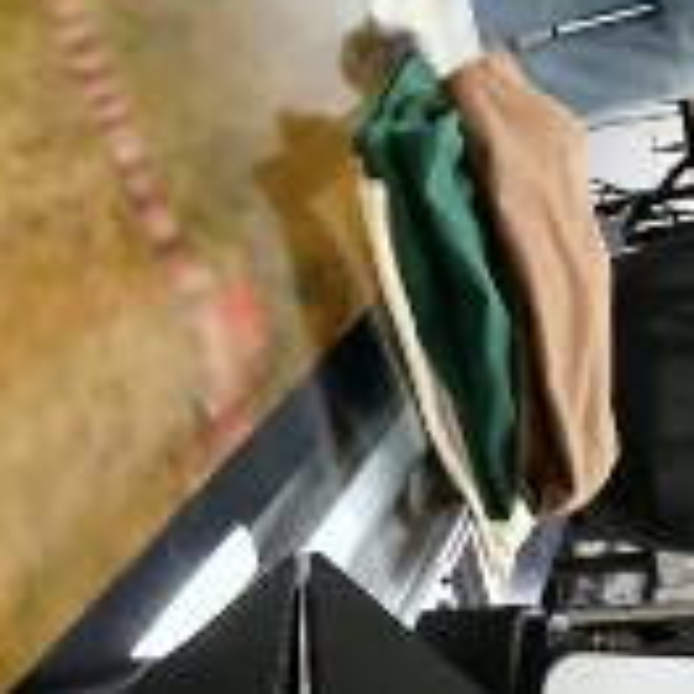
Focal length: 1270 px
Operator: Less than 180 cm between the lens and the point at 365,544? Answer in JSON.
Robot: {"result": true}
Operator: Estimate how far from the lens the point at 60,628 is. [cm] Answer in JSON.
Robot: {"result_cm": 53.4}
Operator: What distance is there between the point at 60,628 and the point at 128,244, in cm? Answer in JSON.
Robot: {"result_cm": 19.5}
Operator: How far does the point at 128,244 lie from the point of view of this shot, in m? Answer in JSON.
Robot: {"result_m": 0.626}
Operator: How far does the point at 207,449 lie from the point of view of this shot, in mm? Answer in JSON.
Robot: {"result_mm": 666}
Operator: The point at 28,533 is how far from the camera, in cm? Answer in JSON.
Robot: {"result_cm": 52.5}
